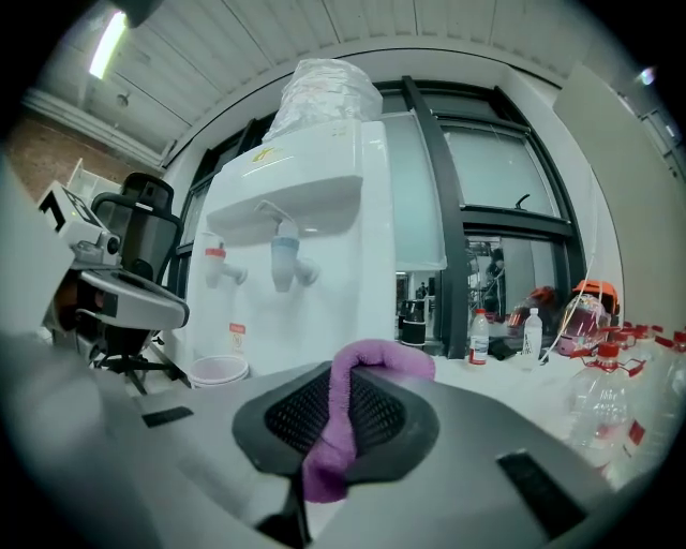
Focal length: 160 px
The dispenser at 322,256 sits 6.7 inches from the camera.
The distance separating the white bowl at 220,369 and point 227,373 is roughly 0.5 inches.
In this image, the depth of the cloth at 346,419 is roughly 3.5 inches.
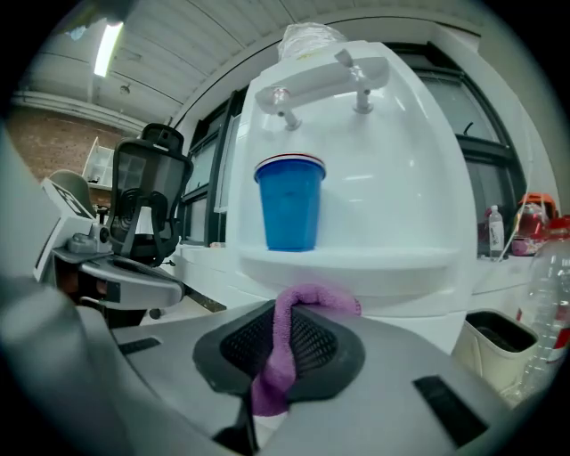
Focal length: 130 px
The cloth at 286,348 sits 3.5 inches from the camera.
The distance separating the cloth at 286,348 and the cup at 289,206 is roughly 4.6 inches.
In this image, the depth of the cup at 289,206 is roughly 4.2 inches.
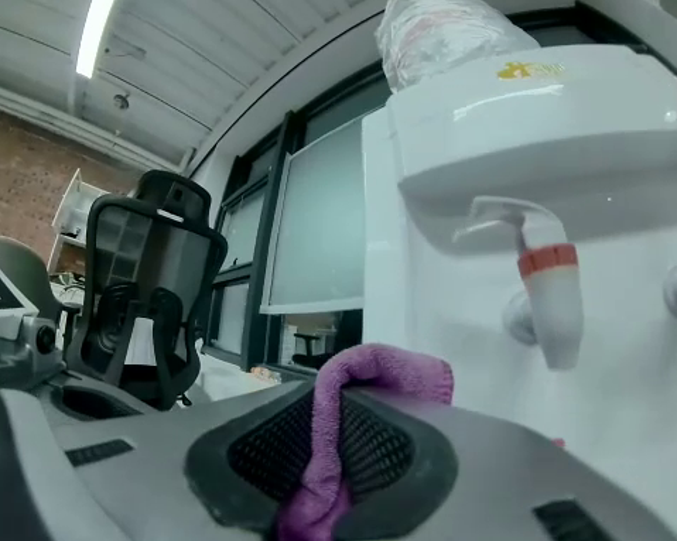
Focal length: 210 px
The cloth at 325,435 sits 3.5 inches from the camera.
The distance separating the cloth at 325,435 and point 286,284 is roughly 45.4 inches.
In this image, the depth of point 185,384 is roughly 25.0 inches.
